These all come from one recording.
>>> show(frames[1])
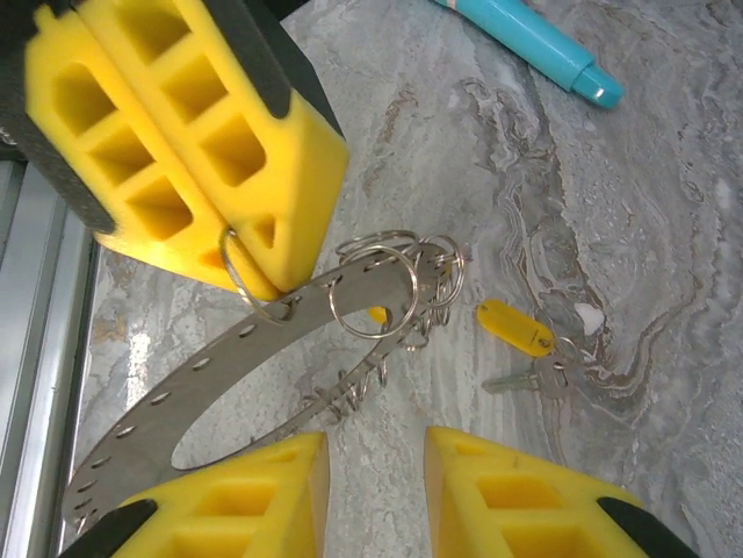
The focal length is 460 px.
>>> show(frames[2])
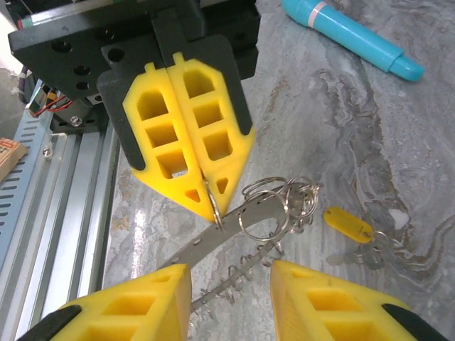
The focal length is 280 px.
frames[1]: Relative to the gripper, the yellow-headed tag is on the right.
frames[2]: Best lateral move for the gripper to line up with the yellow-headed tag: right.
